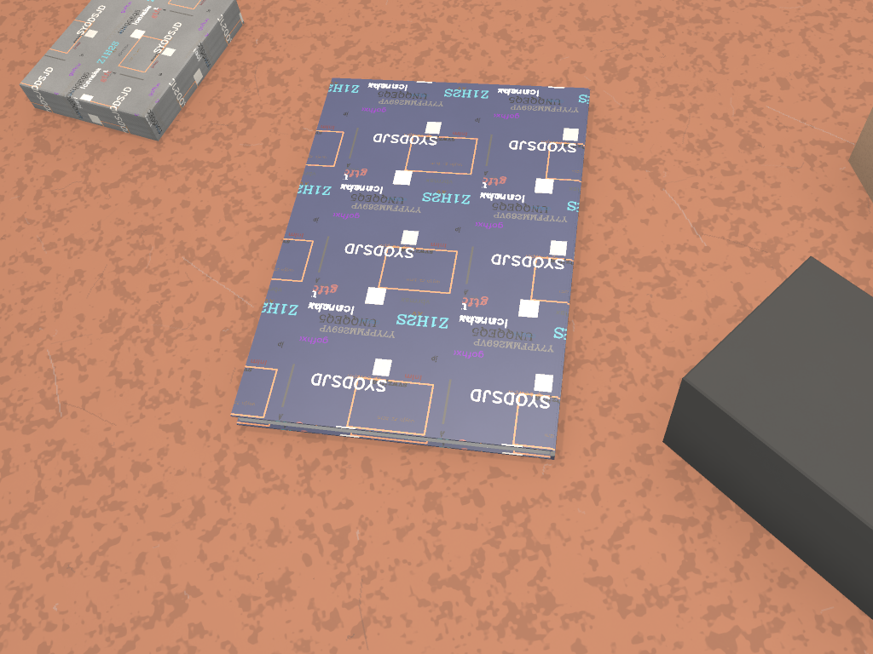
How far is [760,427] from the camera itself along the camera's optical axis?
13.21 inches

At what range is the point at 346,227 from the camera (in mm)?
475

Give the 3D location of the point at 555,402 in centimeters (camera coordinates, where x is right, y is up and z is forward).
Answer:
(5.6, -3.5, 41.0)

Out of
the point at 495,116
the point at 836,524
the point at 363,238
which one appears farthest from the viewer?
the point at 495,116

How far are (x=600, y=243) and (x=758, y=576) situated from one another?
18.6 cm

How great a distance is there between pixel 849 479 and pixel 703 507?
0.258 feet

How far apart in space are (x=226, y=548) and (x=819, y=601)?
259 millimetres

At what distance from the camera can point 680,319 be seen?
0.438m

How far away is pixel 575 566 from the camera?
0.381 m

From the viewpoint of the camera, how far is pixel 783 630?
35.9 centimetres

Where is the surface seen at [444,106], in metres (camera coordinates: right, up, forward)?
(0.005, 0.130, 0.514)

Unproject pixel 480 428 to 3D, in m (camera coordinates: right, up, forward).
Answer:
(0.020, -0.048, 0.407)

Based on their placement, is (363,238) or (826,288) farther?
(363,238)

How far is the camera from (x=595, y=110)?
51.6 cm

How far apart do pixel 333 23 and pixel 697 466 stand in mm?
372

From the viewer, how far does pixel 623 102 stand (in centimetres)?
51.7

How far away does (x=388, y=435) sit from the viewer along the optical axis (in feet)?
1.374

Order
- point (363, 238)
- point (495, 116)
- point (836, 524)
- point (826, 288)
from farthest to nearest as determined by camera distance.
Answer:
point (495, 116), point (363, 238), point (826, 288), point (836, 524)

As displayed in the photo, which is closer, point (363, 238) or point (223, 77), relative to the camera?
point (363, 238)

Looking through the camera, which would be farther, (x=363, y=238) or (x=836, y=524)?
(x=363, y=238)

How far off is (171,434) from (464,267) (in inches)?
6.69

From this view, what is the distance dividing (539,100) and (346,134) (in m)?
0.114

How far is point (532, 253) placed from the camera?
455 millimetres
